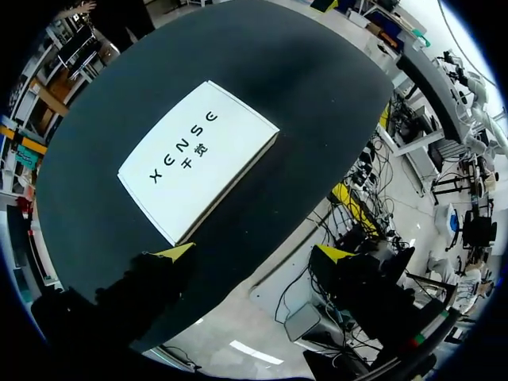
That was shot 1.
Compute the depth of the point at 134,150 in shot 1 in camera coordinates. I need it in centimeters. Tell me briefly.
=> Roughly 19.3cm.
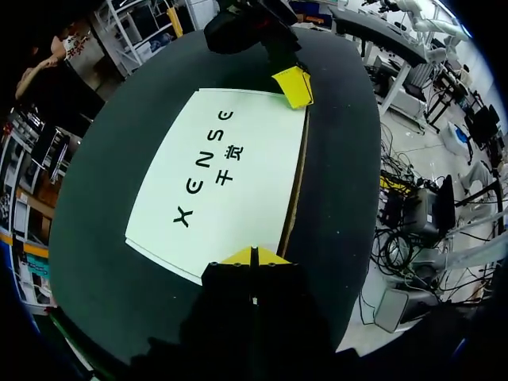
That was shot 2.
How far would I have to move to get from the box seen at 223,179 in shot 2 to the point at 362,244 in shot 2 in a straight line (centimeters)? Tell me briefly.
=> Just about 14.9cm.
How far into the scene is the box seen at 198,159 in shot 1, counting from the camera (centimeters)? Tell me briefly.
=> Estimated at 19.6cm.
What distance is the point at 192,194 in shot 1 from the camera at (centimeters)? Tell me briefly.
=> Depth: 19.0cm.
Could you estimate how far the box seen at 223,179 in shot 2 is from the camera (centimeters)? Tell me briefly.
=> It's about 13.1cm away.
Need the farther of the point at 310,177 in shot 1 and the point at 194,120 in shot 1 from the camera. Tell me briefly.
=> It's the point at 310,177 in shot 1.
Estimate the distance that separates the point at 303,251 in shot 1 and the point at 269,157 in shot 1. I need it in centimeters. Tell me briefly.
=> It comes to 80.6cm.
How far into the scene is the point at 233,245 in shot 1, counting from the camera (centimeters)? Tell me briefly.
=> Roughly 22.3cm from the viewpoint.
